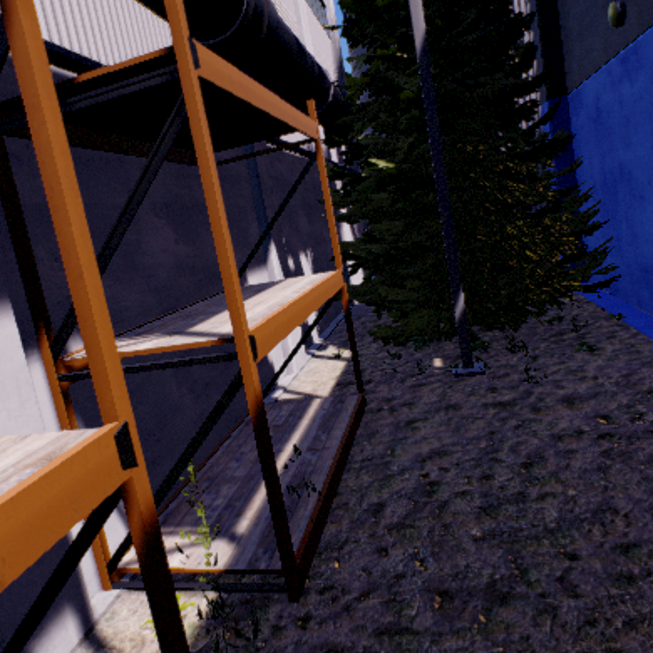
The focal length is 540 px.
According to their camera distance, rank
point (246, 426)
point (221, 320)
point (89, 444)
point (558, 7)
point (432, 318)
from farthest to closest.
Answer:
point (558, 7) > point (432, 318) > point (246, 426) > point (221, 320) > point (89, 444)

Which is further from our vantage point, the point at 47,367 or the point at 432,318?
the point at 432,318

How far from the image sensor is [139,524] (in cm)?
249

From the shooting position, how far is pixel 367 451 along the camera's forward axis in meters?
7.09

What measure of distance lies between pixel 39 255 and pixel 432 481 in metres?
4.65

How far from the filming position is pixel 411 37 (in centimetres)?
1150

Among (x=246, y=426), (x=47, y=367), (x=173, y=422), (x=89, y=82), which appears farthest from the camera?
(x=246, y=426)

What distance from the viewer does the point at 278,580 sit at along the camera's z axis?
4.76 metres

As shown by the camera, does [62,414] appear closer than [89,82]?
No

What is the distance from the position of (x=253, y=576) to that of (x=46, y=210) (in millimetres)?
3870

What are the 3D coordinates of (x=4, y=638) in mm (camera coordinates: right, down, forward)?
(-2243, 2155, 3558)

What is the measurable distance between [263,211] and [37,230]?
6.31 meters

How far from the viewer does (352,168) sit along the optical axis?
25.2 metres

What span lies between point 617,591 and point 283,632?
8.02ft

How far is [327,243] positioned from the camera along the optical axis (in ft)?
56.3

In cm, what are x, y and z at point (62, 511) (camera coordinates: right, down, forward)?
(-102, 71, 198)

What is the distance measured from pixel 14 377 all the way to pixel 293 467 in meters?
3.45

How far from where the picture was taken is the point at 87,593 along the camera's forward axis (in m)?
4.41

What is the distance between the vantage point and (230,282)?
395cm

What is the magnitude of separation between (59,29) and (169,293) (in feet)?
10.4

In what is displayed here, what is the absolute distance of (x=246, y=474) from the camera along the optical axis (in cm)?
644

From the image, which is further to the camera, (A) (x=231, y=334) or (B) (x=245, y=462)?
(B) (x=245, y=462)

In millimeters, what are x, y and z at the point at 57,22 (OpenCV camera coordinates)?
(-2809, -3157, 5235)
